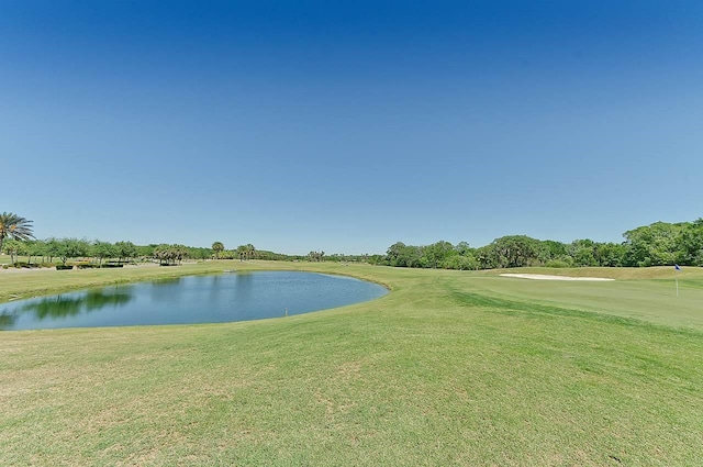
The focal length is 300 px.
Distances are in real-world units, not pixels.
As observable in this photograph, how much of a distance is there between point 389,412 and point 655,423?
13.0 feet

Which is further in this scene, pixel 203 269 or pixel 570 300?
pixel 203 269

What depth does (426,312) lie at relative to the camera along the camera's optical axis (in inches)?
535

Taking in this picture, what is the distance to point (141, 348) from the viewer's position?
920 cm

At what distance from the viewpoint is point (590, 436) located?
432 cm

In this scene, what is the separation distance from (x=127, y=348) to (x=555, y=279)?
38305mm

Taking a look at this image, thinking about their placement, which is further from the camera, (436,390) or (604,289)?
(604,289)

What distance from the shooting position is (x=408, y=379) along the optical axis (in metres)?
6.11

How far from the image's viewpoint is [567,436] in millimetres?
4309

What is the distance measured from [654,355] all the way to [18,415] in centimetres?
1284

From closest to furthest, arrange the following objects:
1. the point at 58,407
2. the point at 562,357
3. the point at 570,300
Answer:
the point at 58,407 → the point at 562,357 → the point at 570,300

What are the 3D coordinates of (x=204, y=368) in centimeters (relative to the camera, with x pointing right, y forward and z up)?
(-347, 720, -320)

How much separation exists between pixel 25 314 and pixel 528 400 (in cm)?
3267

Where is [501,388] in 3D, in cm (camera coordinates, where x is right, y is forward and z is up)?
(281, 569, -290)

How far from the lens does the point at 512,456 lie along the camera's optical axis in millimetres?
3955

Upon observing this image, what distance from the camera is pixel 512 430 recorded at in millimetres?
4461

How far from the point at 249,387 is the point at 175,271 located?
70909 mm

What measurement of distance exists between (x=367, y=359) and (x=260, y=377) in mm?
2429

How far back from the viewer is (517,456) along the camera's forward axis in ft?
13.0

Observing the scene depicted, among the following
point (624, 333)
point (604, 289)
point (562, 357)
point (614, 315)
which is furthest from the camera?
point (604, 289)

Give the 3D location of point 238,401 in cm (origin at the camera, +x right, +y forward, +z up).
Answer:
(-201, 543, -300)

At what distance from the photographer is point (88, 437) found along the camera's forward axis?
14.3ft

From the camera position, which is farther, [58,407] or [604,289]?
[604,289]
